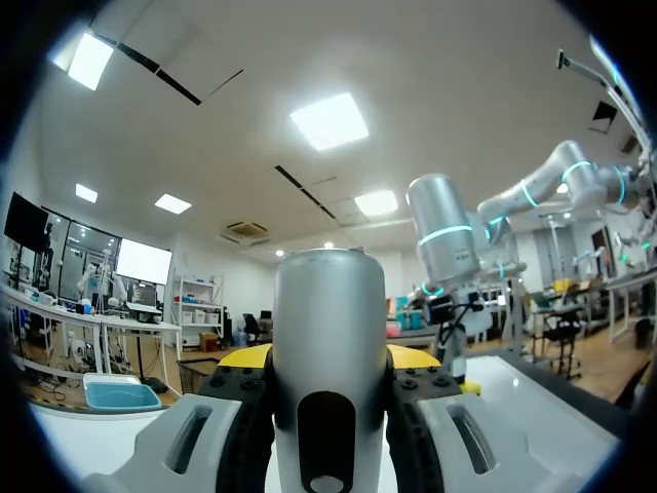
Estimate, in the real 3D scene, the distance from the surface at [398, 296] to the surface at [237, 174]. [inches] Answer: 171.0 inches
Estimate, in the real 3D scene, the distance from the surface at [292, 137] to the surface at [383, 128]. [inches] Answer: 37.8 inches
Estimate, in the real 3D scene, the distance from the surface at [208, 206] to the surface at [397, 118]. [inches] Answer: 125.7 inches
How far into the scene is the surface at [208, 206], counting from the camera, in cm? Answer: 325.0 centimetres
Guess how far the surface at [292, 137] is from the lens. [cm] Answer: 203.2 centimetres
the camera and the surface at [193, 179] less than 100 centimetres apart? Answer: nope
